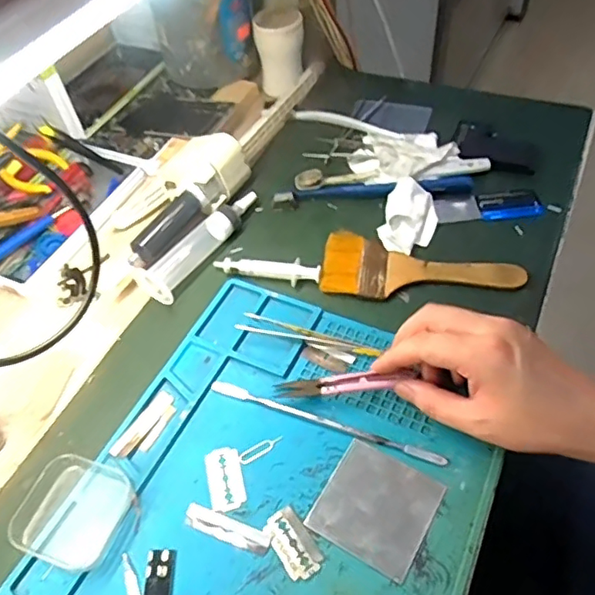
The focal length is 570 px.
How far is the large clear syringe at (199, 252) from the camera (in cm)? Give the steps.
Edge pixels: (132, 278), (257, 196)
True span across the line of sight ~ 13.4 cm
Span in pixels = sqrt((257 - 132)**2 + (278 - 196)**2) = 149 px
Distance = focal length * true span / span in pixels = 570 * 13.4 / 149 = 51.3 cm
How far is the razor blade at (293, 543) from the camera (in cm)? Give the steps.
Edge pixels: (273, 513), (312, 576)
True span across the line of sight ~ 4.5 cm
Span in pixels = sqrt((312 - 273)**2 + (576 - 513)**2) = 74 px
Distance = focal length * true span / span in pixels = 570 * 4.5 / 74 = 34.7 cm
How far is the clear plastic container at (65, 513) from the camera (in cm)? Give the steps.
Edge pixels: (105, 463), (44, 562)
True span across the line of sight ~ 7.5 cm
Span in pixels = sqrt((105 - 44)**2 + (562 - 463)**2) = 116 px
Distance = focal length * true span / span in pixels = 570 * 7.5 / 116 = 36.9 cm
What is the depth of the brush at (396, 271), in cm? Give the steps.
Edge pixels: (323, 257), (526, 284)
True span across the line of sight ~ 17.3 cm
Span in pixels = sqrt((526 - 323)**2 + (284 - 257)**2) = 205 px
Distance = focal length * true span / span in pixels = 570 * 17.3 / 205 = 48.1 cm
